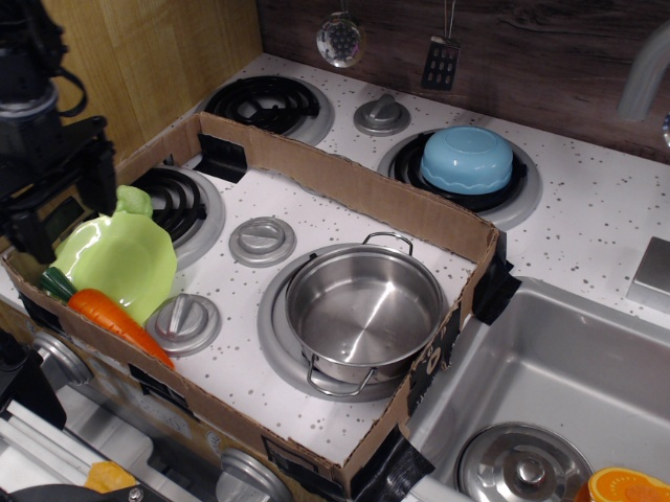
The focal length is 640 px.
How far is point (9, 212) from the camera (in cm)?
37.8
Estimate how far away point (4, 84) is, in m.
0.342
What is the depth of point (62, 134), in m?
0.384
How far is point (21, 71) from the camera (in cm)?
33.8
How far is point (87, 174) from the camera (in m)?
0.430
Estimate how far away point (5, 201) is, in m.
0.380
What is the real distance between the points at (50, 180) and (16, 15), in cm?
12.1
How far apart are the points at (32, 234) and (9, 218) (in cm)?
1.8
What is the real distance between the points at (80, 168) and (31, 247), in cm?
6.0
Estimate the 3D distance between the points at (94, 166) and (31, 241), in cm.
6.3
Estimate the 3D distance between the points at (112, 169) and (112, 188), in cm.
1.5
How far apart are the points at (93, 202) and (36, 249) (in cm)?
6.4
